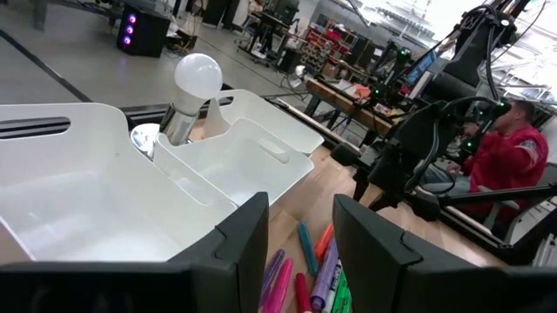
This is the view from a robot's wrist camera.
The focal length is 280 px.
Increasing the gripper's distance from the purple marker at (x=322, y=286) requires a lateral move to the left.
Since the purple marker at (x=322, y=286) won't move, the white bulb must go to the right in the image to meet it.
Sliding the purple marker at (x=322, y=286) over to the white bulb would move it in the image in this vertical direction: up.
